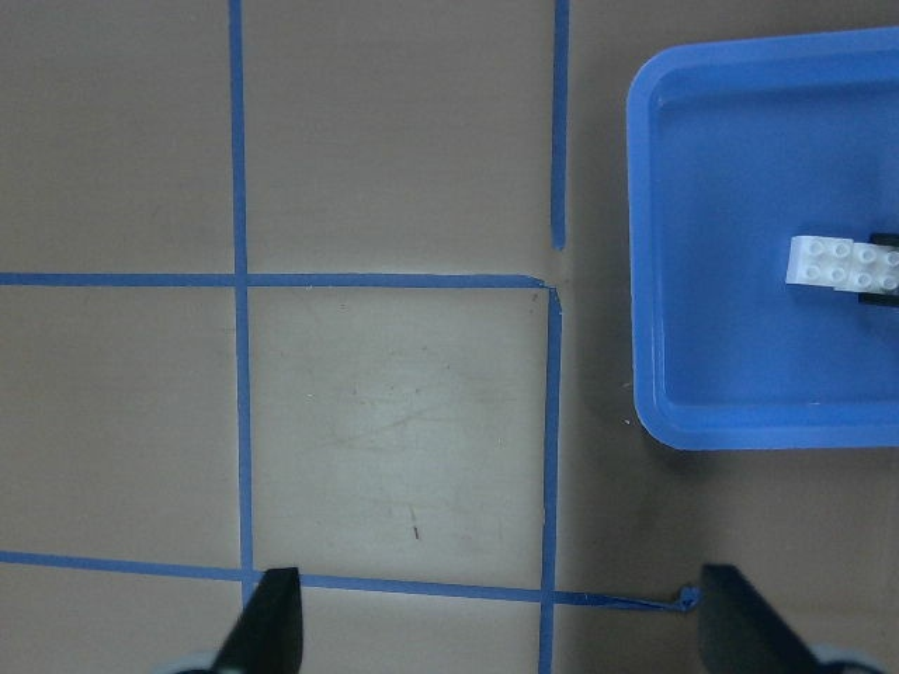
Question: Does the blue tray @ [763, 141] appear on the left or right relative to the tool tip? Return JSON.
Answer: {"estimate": "right"}

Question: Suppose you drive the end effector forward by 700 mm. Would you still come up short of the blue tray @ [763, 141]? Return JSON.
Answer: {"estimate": false}

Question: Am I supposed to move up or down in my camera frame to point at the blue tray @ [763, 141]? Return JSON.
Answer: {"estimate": "up"}

